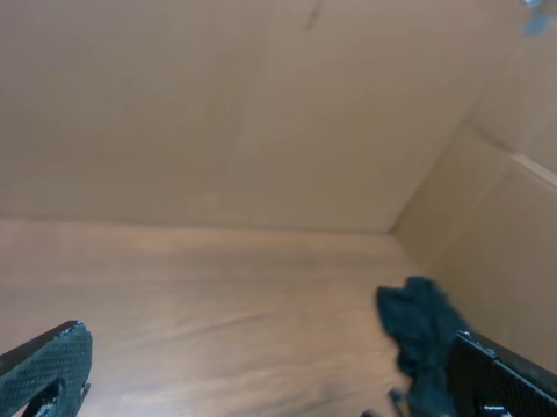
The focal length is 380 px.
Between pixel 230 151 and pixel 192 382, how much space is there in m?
0.45

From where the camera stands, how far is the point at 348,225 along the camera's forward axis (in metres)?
1.16

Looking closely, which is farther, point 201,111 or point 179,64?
point 201,111

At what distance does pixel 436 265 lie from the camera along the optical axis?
1132 mm

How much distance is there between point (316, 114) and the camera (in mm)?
830

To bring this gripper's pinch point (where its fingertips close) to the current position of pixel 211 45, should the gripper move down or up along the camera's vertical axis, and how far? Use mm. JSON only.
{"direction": "up", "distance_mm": 311}

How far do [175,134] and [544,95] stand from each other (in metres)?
0.87

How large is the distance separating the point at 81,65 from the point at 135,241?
1.177ft

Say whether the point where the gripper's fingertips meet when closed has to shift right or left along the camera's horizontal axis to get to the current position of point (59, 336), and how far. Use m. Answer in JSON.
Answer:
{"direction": "left", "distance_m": 0.045}

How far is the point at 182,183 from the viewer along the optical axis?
0.81 metres

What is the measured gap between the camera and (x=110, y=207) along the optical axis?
2.533 feet

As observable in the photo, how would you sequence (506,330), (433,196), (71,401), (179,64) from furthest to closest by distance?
(433,196) > (506,330) > (179,64) > (71,401)

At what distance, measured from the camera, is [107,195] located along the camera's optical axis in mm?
749

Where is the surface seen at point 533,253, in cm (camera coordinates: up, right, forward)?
(-10.8, 61.2, 91.0)

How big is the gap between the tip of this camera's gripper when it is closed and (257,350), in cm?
66.1

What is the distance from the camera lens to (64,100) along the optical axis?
595mm

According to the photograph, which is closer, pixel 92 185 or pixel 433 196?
pixel 92 185

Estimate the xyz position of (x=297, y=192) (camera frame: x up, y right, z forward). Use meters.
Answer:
(0.040, 0.048, 0.972)

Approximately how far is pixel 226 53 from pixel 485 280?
2.829 feet

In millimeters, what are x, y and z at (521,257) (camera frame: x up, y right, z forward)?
(-122, 598, 932)

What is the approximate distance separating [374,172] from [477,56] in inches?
14.68

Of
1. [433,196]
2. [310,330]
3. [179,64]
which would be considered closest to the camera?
[179,64]

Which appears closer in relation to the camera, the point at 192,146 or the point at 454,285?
the point at 192,146

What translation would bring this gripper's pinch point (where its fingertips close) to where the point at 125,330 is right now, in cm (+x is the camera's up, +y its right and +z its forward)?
(-17.3, -25.6, 53.5)

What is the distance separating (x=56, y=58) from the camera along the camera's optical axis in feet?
1.81

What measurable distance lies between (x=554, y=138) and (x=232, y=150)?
75.4cm

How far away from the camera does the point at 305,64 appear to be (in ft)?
2.42
